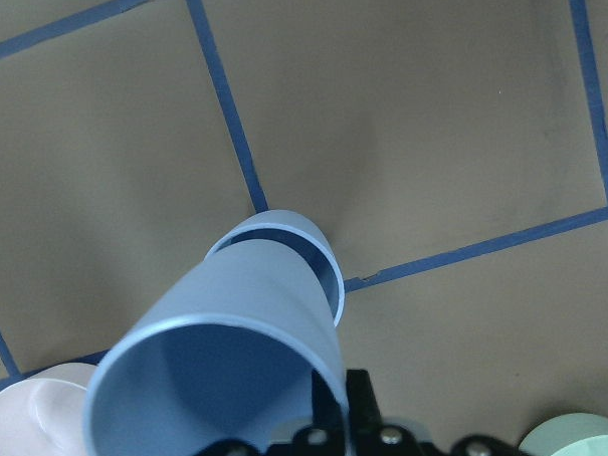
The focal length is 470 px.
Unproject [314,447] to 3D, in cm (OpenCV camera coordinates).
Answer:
(0.2, 5.2, 10.9)

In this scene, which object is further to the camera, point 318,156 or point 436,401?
point 436,401

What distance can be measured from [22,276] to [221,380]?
0.806 ft

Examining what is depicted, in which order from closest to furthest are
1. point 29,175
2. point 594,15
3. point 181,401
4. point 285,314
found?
point 285,314 < point 181,401 < point 594,15 < point 29,175

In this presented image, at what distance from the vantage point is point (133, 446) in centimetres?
15.1

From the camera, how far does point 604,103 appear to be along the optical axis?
31.6 centimetres

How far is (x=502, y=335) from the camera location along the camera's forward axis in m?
0.356

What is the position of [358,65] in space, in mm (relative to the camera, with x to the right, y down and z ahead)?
(37, -110, 317)

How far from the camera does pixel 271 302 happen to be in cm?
14.3

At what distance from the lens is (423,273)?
348 mm

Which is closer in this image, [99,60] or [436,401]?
[99,60]

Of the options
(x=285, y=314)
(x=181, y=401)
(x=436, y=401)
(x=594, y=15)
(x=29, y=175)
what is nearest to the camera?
(x=285, y=314)

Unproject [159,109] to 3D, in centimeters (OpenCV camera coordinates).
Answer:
(-10.2, -8.3, 32.9)

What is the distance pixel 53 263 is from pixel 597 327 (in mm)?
418

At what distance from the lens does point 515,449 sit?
0.106 metres

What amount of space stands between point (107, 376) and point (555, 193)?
31.4 centimetres

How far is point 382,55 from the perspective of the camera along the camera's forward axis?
1.032 feet

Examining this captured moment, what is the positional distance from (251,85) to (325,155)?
0.228 ft

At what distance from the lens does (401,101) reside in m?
0.321

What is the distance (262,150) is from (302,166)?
0.101ft

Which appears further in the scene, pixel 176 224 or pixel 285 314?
pixel 176 224

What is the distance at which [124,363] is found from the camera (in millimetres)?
150

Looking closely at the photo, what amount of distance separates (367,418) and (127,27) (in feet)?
0.989
